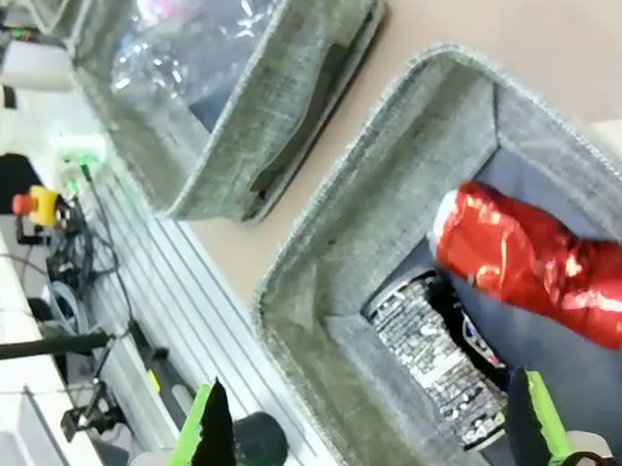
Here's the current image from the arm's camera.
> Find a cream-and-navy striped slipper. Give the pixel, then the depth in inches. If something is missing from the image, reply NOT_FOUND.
NOT_FOUND
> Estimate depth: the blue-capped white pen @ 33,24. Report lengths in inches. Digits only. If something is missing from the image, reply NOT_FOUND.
NOT_FOUND
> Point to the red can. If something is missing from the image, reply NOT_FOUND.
542,266
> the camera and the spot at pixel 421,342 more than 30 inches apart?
No.
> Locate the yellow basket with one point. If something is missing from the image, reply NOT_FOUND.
NOT_FOUND
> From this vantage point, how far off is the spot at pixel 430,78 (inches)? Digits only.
10.4
